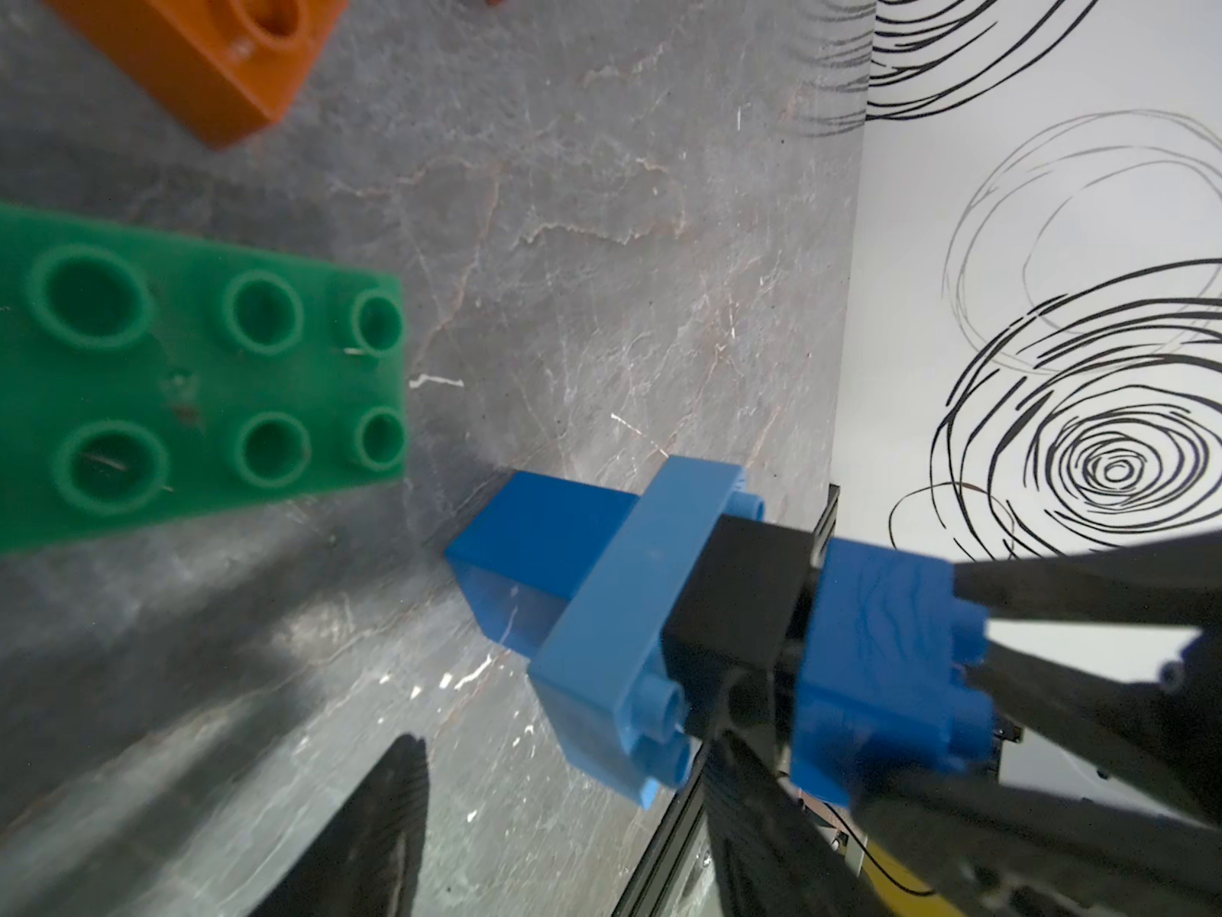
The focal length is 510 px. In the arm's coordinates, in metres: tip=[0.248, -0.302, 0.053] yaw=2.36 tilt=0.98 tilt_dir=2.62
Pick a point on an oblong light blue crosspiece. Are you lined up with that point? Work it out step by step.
Oblong light blue crosspiece: at (629, 636)
Spot straight below the gripper: (563, 754)
Gap right in the picture ≈ 0.006 m
Gap up in the picture ≈ 0.023 m
Picture right, in the arm's axes = (cos(yaw), sin(yaw)) = (cos(2.36), sin(2.36)) = (-0.710, 0.704)
Picture up, in the arm's axes = (-sin(yaw), cos(yaw)) = (-0.704, -0.710)
Move = gap right · picture right + gap up · picture up = 0.006 · (-0.710, 0.704) + 0.023 · (-0.704, -0.710) = (-0.020, -0.012) m
Goal = tip + move = (0.248, -0.302) + (-0.020, -0.012) = (0.228, -0.314) m
Length of the move = √((-0.020)² + (-0.012)²) = 0.023 m
Lined up (within 0.02 m)? 0.023 ≥ 0.02, so no
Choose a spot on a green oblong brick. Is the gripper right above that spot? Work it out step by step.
Green oblong brick: at (113, 373)
Spot straight below the gripper: (563, 754)
Gap right in the picture ≈ -0.047 m
Gap up in the picture ≈ 0.069 m
Picture right, in the arm's axes = (cos(yaw), sin(yaw)) = (cos(2.36), sin(2.36)) = (-0.710, 0.704)
Picture up, in the arm's axes = (-sin(yaw), cos(yaw)) = (-0.704, -0.710)
Move = gap right · picture right + gap up · picture up = -0.047 · (-0.710, 0.704) + 0.069 · (-0.704, -0.710) = (-0.015, -0.082) m
Goal = tip + move = (0.248, -0.302) + (-0.015, -0.082) = (0.233, -0.384) m
Length of the move = √((-0.015)² + (-0.082)²) = 0.083 m
Lined up (within 0.02 m)? 0.083 ≥ 0.02, so no
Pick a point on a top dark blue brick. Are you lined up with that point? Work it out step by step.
Top dark blue brick: at (882, 667)
Spot straight below the gripper: (563, 754)
Gap right in the picture ≈ 0.018 m
Gap up in the picture ≈ 0.025 m
Picture right, in the arm's axes = (cos(yaw), sin(yaw)) = (cos(2.36), sin(2.36)) = (-0.710, 0.704)
Picture up, in the arm's axes = (-sin(yaw), cos(yaw)) = (-0.704, -0.710)
Move = gap right · picture right + gap up · picture up = 0.018 · (-0.710, 0.704) + 0.025 · (-0.704, -0.710) = (-0.030, -0.005) m
Goal = tip + move = (0.248, -0.302) + (-0.030, -0.005) = (0.218, -0.307) m
Length of the move = √((-0.030)² + (-0.005)²) = 0.030 m
Lined up (within 0.02 m)? 0.030 ≥ 0.02, so no
